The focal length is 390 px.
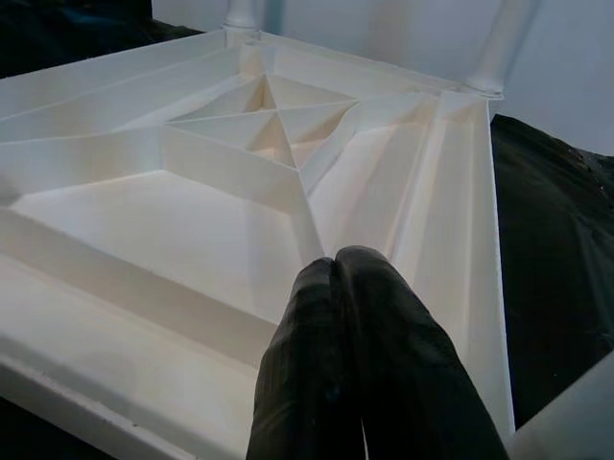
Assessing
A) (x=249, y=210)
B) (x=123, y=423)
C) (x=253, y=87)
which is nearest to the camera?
(x=123, y=423)

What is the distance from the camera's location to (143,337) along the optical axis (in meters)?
0.138

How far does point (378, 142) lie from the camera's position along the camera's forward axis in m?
0.319

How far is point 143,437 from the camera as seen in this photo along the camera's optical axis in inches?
3.73

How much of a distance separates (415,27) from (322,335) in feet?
1.799

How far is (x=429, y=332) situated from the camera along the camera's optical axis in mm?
64

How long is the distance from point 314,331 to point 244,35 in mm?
416

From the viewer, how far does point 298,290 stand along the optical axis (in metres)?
0.080

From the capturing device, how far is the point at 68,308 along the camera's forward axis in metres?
0.148

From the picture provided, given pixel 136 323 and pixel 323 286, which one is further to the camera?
pixel 136 323

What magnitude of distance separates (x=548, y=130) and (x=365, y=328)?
0.541 metres

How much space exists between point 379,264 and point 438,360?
0.084ft

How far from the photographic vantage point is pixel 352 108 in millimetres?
301

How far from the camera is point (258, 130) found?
260mm

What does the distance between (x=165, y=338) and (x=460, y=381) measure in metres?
0.109

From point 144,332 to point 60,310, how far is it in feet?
0.119

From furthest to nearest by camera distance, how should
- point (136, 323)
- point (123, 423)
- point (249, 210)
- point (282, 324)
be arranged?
point (249, 210) > point (136, 323) > point (123, 423) > point (282, 324)

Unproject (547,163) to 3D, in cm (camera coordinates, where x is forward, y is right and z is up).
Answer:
(45.5, 28.1, 7.3)

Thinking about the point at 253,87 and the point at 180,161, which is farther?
the point at 253,87

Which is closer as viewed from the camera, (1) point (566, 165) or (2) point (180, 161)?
(2) point (180, 161)

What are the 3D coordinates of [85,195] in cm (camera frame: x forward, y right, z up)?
(20.1, -11.5, 1.6)

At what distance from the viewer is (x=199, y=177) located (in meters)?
0.228

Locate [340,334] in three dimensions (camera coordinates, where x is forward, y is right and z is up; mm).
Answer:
(68, 6, -19)
